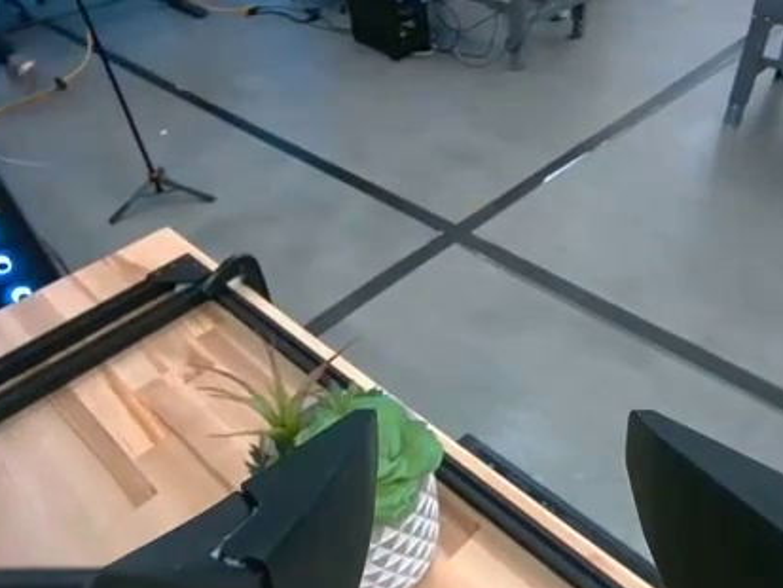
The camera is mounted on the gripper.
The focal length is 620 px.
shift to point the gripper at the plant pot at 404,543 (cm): 4.9 left, 23.8 down
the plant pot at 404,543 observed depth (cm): 44.6
